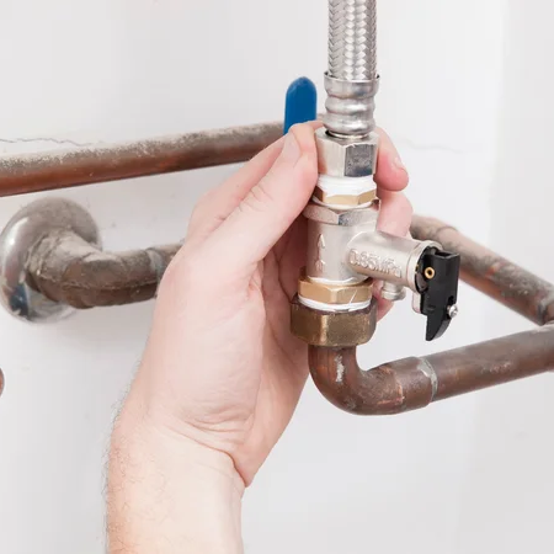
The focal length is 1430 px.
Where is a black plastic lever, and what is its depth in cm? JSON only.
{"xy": [438, 289], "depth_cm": 53.5}
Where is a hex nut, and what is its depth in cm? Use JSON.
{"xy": [333, 325], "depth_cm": 56.7}
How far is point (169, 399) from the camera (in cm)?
58.8
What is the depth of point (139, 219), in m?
0.712
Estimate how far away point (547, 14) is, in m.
0.831
